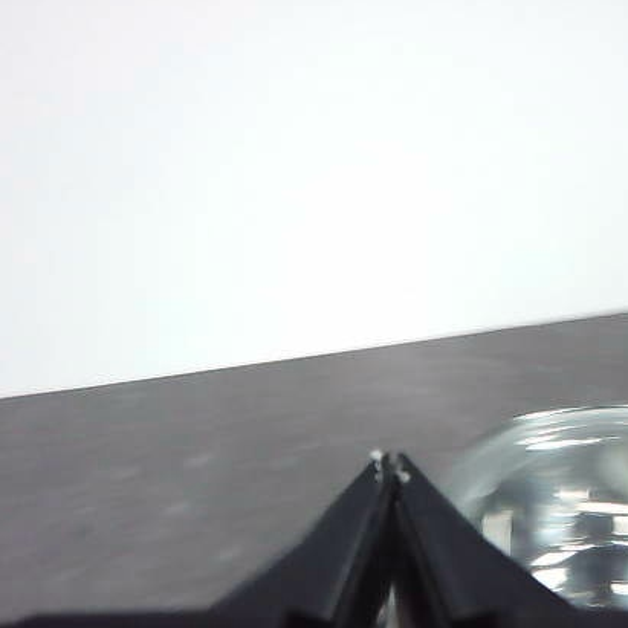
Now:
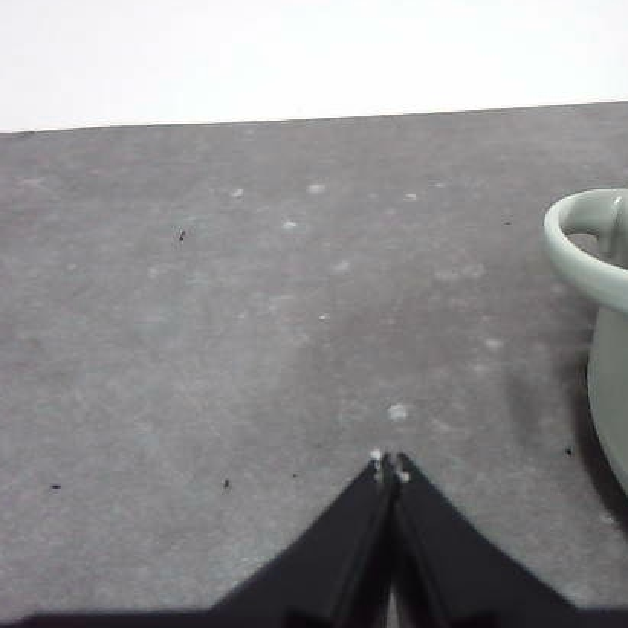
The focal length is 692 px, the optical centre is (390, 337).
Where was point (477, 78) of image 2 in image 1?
[316, 320]
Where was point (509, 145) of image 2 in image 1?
[347, 387]
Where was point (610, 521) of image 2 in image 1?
out of view
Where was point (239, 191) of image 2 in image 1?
[107, 469]
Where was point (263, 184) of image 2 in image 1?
[130, 456]
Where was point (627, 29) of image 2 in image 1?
[433, 273]
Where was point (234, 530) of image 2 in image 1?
out of view
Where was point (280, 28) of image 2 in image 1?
[136, 299]
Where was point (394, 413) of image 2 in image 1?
out of view
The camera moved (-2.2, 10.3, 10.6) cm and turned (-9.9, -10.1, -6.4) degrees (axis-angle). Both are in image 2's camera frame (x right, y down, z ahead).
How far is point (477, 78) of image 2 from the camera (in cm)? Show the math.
In image 1: (316, 320)
Lens distortion: small
With the camera's turn undone = (316, 320) rotated by (9.9, 10.1, 6.4) degrees = (447, 197)
Shift in y = 197 - 78 = 119 px
Pixels from centre = 197 - 337 = -140 px
Depth = (focal length * move down - pixels from centre * move ahead) / shift = (692 * 10.3 - (-140) * 10.6) / 119 = (7127.6 - (-1484)) / 119 = 8611.6 / 119 = 72.4 cm
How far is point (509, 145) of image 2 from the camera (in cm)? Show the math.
In image 1: (347, 387)
Lens distortion: small
With the camera's turn undone = (347, 387) rotated by (9.9, 10.1, 6.4) degrees = (471, 269)
Shift in y = 269 - 145 = 124 px
Pixels from centre = 269 - 337 = -68 px
Depth = (focal length * move down - pixels from centre * move ahead) / shift = (692 * 10.3 - (-68) * 10.6) / 124 = (7127.6 - (-720.8)) / 124 = 7848.4 / 124 = 63.3 cm
